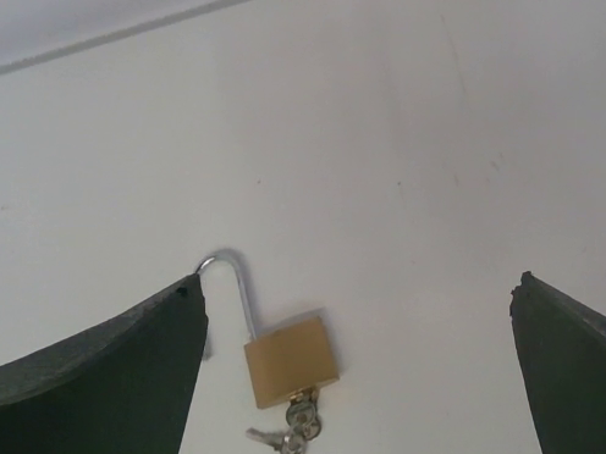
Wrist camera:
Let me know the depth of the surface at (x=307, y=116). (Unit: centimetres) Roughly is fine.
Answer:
46 cm.
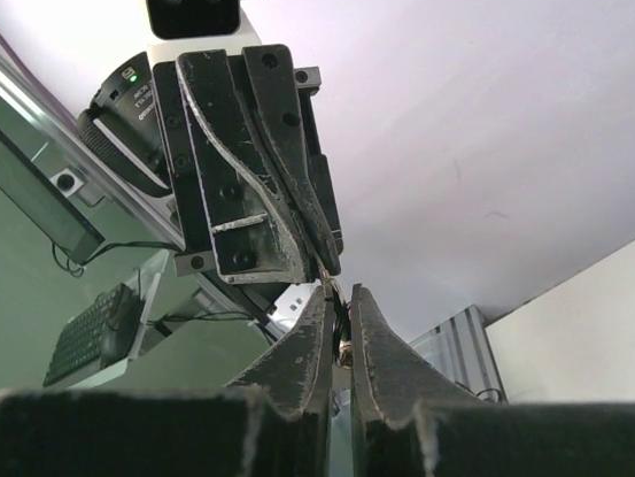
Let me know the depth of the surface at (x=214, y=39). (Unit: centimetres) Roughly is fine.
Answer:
24 cm.
